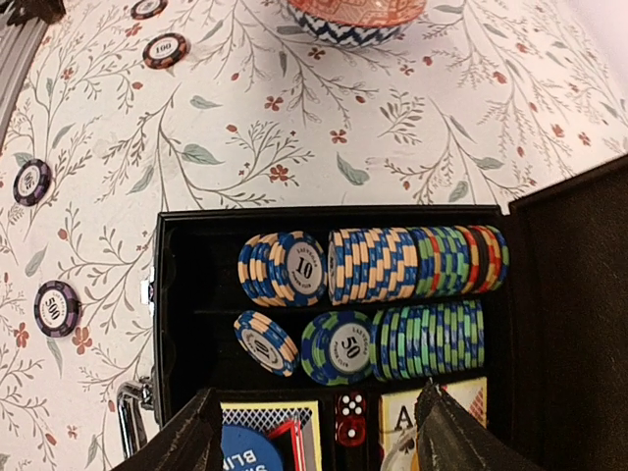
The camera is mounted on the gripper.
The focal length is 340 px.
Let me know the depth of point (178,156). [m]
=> It's 0.217 m away.
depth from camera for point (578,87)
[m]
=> Somewhere near 0.269 m.
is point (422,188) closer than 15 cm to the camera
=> No.
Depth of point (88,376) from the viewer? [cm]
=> Roughly 17.4 cm from the viewpoint.
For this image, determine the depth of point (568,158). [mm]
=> 239 mm.
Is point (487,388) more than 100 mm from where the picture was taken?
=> Yes.
